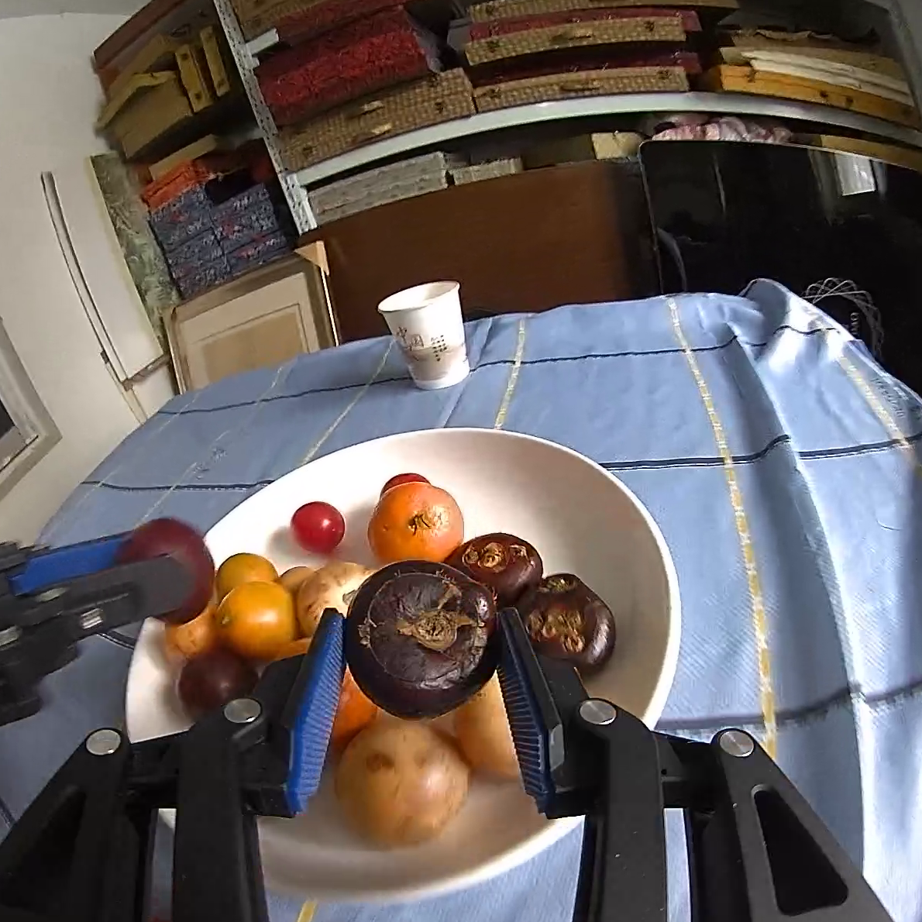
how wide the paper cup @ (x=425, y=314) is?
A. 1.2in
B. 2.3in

B

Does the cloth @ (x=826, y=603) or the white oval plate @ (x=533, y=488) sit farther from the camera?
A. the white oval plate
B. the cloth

A

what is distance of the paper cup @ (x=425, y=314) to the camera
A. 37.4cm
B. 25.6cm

A

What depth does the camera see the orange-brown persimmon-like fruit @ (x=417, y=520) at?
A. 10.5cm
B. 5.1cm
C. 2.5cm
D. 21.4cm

D

